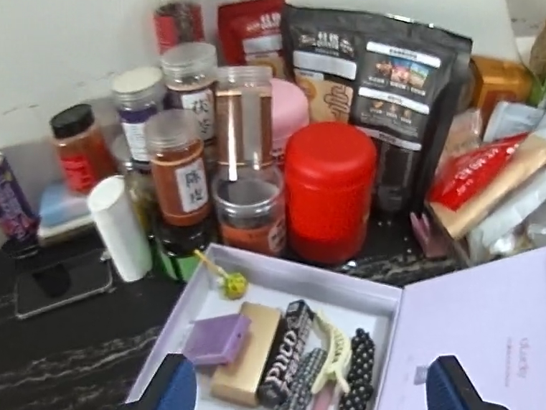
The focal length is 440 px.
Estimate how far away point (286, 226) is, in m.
0.539
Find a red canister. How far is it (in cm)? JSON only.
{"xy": [330, 199], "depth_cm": 46.8}
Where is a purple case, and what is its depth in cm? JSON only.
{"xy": [217, 337], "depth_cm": 41.4}
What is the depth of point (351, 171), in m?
0.449
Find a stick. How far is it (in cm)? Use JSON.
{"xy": [233, 286], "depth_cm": 49.5}
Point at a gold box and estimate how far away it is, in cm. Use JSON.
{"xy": [246, 361], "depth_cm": 41.6}
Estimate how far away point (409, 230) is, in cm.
59.2
